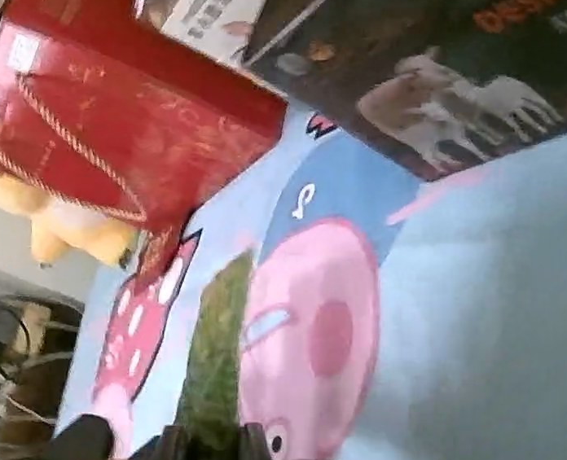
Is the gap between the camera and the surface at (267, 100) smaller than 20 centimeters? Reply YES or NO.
NO
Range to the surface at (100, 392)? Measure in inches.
Roughly 19.8 inches from the viewpoint.
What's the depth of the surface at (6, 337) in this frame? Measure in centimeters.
It's about 76.1 centimeters away.
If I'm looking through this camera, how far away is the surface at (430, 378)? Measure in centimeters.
18.3 centimeters, roughly.
